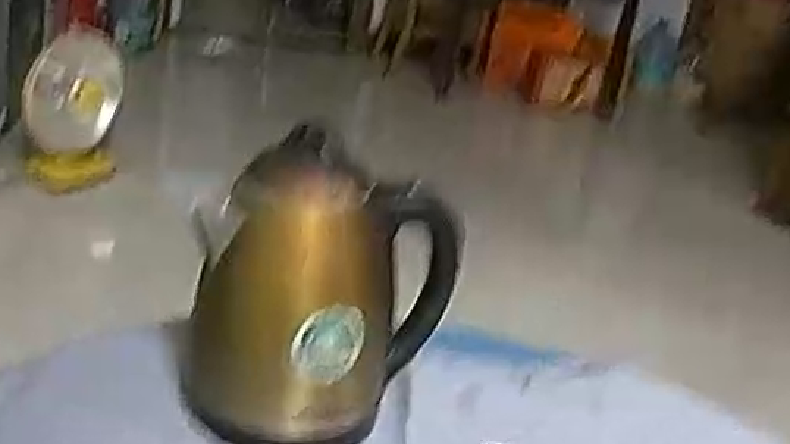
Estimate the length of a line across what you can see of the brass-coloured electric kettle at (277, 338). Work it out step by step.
Physical span ~ 22.5 cm
Edge pixels: (221, 437), (369, 178)
Apparent span = sqrt((369 - 221)**2 + (437 - 178)**2) = 298 px
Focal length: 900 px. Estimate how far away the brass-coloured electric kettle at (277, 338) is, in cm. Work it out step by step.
Depth = focal length * physical span / apparent span = 900 * 22.5 / 298 = 68.0 cm
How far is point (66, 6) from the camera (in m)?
3.632
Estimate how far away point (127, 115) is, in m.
3.079
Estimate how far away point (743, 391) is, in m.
2.156
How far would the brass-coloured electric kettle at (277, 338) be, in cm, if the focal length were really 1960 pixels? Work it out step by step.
Depth = focal length * physical span / apparent span = 1960 * 22.5 / 298 = 148.0 cm
